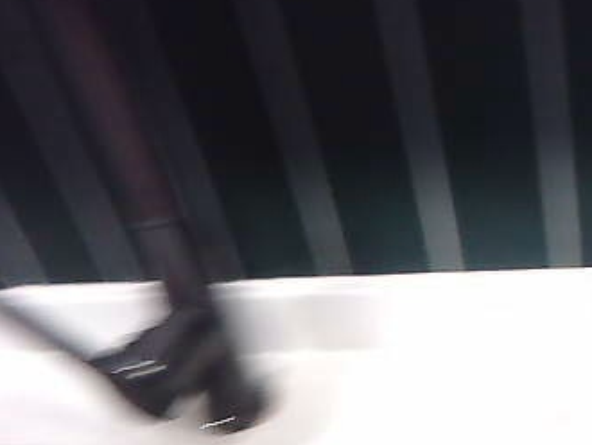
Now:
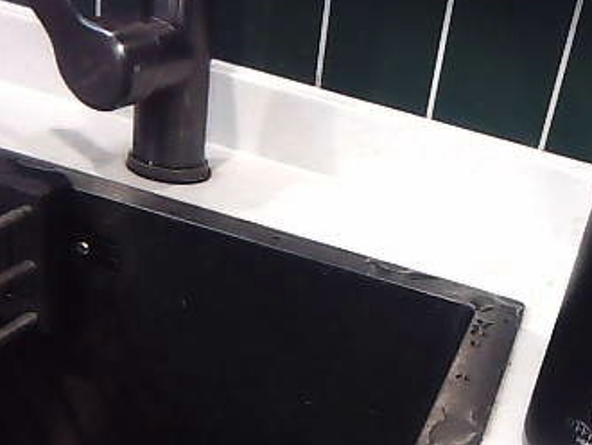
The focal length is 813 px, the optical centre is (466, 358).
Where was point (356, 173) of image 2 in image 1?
[396, 340]
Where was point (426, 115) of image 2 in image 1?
[441, 269]
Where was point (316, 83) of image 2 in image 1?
[330, 272]
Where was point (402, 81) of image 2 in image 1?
[408, 248]
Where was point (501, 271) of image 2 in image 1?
[561, 418]
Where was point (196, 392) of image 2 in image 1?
out of view
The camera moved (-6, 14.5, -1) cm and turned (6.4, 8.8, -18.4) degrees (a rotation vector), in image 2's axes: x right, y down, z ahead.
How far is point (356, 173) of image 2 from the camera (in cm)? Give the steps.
In image 1: (396, 340)
Lens distortion: small
Corrected for the turn = (396, 340) rotated by (-6.4, -8.8, 18.4) degrees = (264, 388)
Shift in y = 388 - 173 = 215 px
Pixels from centre = 388 - 358 = 30 px
Depth = (focal length × move down - pixels from centre × move ahead) / shift = (813 × 14.5 - 30 × (-1)) / 215 = (11788.5 - (-30)) / 215 = 11818.5 / 215 = 55.0 cm
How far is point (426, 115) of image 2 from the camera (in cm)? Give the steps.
In image 1: (441, 269)
Lens distortion: small
Corrected for the turn = (441, 269) rotated by (-6.4, -8.8, 18.4) degrees = (332, 335)
Shift in y = 335 - 115 = 220 px
Pixels from centre = 335 - 358 = -23 px
Depth = (focal length × move down - pixels from centre × move ahead) / shift = (813 × 14.5 - (-23) × (-1)) / 220 = (11788.5 - 23) / 220 = 11765.5 / 220 = 53.5 cm
